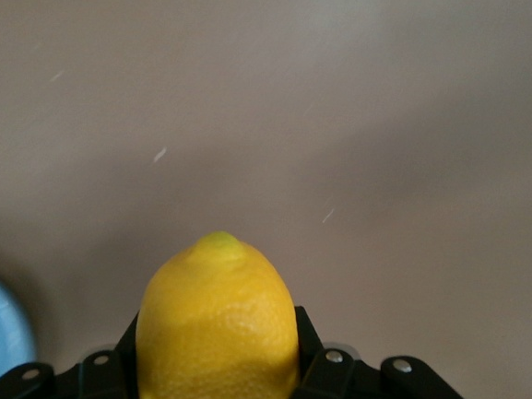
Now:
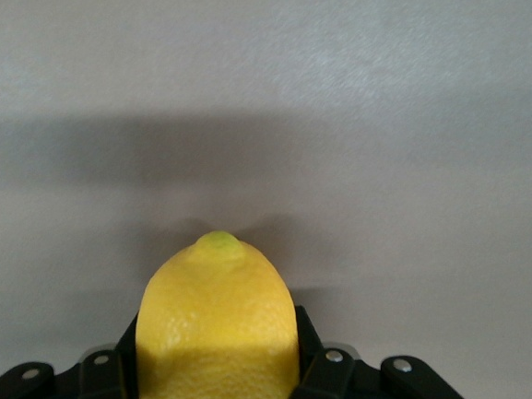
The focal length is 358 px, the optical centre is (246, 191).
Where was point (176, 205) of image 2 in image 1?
[423, 81]
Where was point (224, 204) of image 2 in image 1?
[447, 72]
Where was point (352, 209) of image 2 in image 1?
[510, 51]
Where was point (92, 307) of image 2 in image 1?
[390, 156]
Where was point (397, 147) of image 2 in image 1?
[526, 10]
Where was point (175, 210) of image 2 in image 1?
[423, 84]
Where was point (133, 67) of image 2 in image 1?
[390, 18]
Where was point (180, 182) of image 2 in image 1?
[423, 69]
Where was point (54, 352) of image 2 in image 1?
[374, 191]
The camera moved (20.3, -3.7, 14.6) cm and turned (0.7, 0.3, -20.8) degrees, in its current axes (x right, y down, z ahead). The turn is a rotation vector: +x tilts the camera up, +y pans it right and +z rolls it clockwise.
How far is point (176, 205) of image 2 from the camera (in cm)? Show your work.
Same point in image 1: (423, 81)
Lens distortion: small
With the camera's turn undone = (423, 81) rotated by (-0.7, -0.3, 20.8) degrees = (447, 155)
Shift in x = 447 - 176 = 271 px
Pixels from centre = 447 - 246 = 201 px
Depth = (focal length × move right - pixels from centre × move ahead) / shift = (358 × 20.3 - 201 × 14.6) / 271 = (7267.4 - 2934.6) / 271 = 4332.8 / 271 = 16.0 cm
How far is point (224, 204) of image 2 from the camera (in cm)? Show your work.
Same point in image 1: (447, 72)
Lens distortion: small
With the camera's turn undone = (447, 72) rotated by (-0.7, -0.3, 20.8) degrees = (472, 155)
Shift in x = 472 - 224 = 248 px
Pixels from centre = 472 - 246 = 226 px
Depth = (focal length × move right - pixels from centre × move ahead) / shift = (358 × 20.3 - 226 × 14.6) / 248 = (7267.4 - 3299.6) / 248 = 3967.8 / 248 = 16.0 cm
